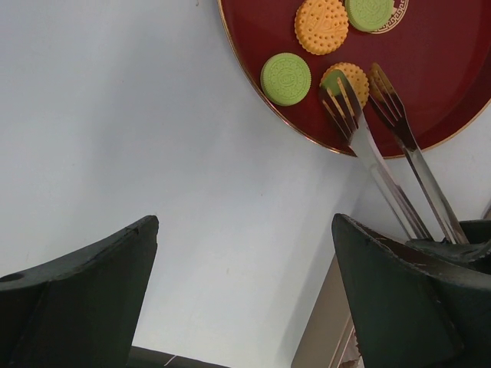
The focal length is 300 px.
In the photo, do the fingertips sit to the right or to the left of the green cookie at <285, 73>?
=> left
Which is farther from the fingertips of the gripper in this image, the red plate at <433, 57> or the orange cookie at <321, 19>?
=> red plate
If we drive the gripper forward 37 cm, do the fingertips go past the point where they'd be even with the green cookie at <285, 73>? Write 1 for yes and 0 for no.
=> 1
